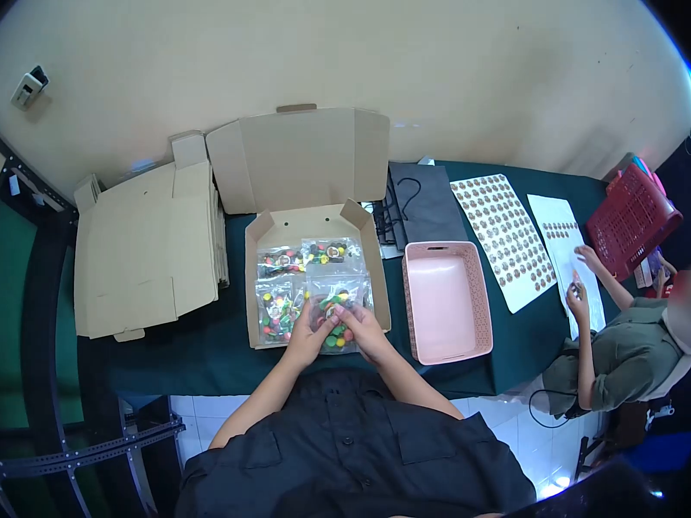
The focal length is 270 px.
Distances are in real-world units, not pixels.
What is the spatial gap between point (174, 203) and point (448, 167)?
86.9 centimetres

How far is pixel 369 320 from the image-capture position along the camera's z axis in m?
0.44

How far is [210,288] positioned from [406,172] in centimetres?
67.3

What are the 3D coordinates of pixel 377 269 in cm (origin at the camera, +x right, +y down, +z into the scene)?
(8.0, 2.5, 65.9)

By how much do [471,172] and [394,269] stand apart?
0.50 m

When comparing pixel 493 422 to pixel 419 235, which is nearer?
pixel 419 235

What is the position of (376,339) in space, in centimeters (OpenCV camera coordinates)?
(5.2, 13.2, 42.3)

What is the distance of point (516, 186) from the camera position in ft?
2.93

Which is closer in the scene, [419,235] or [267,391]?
[267,391]

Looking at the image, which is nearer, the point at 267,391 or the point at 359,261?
the point at 267,391

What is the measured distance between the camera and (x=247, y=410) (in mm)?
376

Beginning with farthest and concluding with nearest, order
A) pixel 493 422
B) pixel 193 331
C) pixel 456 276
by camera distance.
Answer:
pixel 493 422 > pixel 456 276 > pixel 193 331

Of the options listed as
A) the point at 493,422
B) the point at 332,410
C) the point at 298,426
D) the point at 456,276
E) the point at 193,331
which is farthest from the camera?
the point at 493,422

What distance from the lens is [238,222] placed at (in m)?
0.77

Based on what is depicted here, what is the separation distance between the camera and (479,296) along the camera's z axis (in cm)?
68.8

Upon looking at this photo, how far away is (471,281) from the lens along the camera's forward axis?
72.4 cm

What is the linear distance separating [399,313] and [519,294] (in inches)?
16.58

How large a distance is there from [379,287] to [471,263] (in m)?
0.31

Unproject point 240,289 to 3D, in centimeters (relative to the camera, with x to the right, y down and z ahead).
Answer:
(-29.0, 8.5, 68.7)

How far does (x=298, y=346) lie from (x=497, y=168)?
1.00 m

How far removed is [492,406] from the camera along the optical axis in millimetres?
1292

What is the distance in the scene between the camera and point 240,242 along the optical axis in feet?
2.42

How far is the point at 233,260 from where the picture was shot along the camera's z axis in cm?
70.9
